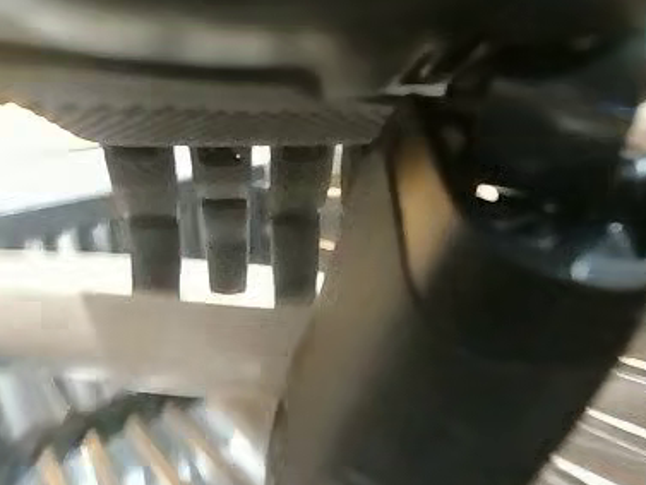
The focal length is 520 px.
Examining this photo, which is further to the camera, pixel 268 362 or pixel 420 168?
pixel 268 362

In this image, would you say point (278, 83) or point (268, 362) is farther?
point (268, 362)

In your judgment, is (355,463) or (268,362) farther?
(268,362)

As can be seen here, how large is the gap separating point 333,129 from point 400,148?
0.046 feet

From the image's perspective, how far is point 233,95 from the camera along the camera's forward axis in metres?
0.065

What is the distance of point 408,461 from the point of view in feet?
0.212

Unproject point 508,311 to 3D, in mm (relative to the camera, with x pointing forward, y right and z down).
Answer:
(52, 18, 7)

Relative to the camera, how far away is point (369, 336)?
0.062 meters

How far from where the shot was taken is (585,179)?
0.055 metres

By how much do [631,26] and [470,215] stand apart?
0.022m

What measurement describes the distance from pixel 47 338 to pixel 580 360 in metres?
0.113

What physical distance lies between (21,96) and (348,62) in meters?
0.042

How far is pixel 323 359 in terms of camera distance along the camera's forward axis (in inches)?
2.82

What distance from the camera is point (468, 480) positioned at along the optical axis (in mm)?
63

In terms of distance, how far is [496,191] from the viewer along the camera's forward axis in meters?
0.054

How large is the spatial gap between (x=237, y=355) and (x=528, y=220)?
0.264 feet

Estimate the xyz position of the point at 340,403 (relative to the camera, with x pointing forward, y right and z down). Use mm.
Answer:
(68, 2, 22)

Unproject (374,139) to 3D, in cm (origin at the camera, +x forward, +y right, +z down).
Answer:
(6.8, 0.6, -1.3)

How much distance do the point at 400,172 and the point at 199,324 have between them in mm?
73

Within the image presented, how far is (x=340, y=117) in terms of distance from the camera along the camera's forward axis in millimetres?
67

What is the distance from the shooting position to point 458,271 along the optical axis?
0.172 feet
